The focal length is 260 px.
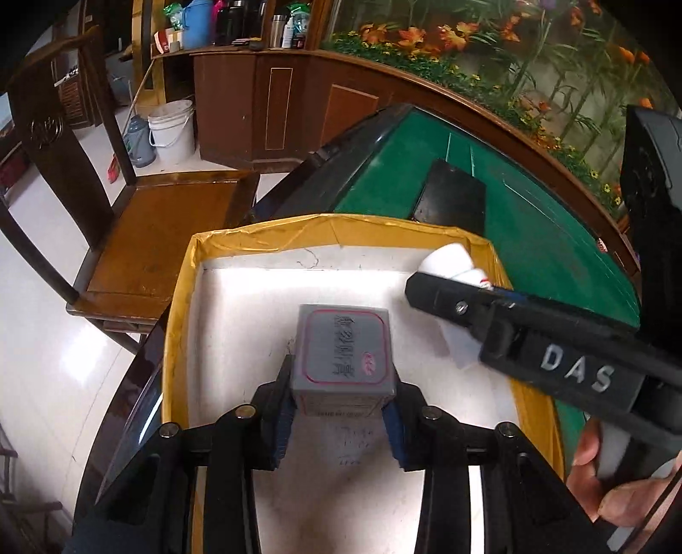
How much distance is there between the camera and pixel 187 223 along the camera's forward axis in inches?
18.75

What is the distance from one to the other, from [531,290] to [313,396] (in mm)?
245

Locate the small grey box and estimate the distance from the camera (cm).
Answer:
(343,347), 9.3 cm

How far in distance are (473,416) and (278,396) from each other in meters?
0.114

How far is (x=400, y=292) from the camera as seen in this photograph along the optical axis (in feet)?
0.496

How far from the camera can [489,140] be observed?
83.4 cm

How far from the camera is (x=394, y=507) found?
100mm

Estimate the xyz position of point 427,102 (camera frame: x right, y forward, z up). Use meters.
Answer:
(0.378, 0.820, 0.796)

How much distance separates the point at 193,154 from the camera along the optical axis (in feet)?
4.313

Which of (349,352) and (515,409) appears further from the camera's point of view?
(515,409)

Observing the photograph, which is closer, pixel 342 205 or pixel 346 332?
pixel 346 332

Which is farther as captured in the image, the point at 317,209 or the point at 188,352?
the point at 317,209

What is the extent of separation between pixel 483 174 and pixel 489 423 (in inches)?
13.69

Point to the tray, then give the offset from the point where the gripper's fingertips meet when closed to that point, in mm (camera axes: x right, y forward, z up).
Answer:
(327,226), offset (-4, -5, 68)

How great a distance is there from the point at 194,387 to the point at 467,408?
0.478 feet

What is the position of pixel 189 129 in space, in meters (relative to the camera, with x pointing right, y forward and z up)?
(-0.874, 1.149, 0.983)

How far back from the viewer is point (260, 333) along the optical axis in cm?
12.5

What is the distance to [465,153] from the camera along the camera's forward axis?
347 millimetres

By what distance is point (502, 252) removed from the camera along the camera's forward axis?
23.1 centimetres
